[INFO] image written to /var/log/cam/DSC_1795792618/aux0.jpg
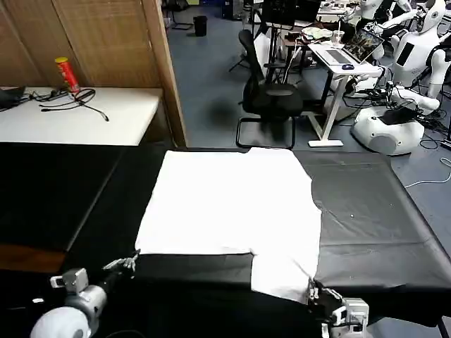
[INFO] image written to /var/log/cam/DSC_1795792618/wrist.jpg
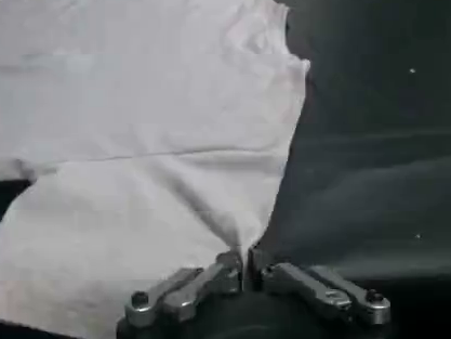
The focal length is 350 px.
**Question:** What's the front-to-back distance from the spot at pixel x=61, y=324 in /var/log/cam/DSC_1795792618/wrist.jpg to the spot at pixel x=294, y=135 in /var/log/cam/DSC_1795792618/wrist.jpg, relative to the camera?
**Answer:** 130 mm

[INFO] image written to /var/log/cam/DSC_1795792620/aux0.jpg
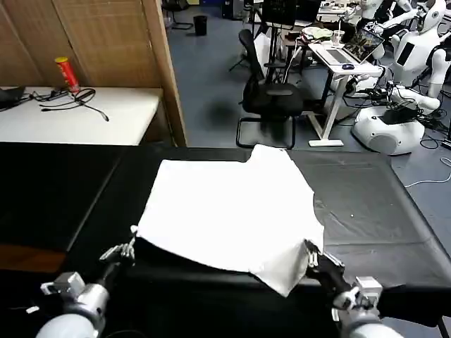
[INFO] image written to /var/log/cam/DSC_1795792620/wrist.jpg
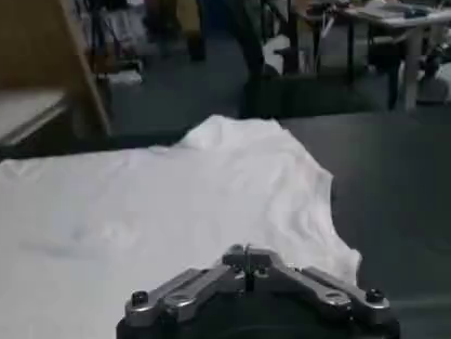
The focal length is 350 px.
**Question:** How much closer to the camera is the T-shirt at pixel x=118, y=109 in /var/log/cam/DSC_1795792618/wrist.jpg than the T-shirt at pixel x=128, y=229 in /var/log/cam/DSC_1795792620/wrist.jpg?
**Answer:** 120 mm

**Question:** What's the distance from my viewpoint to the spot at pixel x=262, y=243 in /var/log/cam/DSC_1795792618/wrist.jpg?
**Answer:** 223 mm

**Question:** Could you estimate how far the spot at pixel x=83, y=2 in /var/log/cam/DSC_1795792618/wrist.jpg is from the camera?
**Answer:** 569 mm

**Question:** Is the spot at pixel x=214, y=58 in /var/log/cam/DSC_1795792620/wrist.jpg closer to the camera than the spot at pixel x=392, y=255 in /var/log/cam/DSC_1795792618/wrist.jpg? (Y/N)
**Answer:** N

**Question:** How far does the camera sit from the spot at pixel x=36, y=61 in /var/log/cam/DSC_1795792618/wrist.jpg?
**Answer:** 419 mm

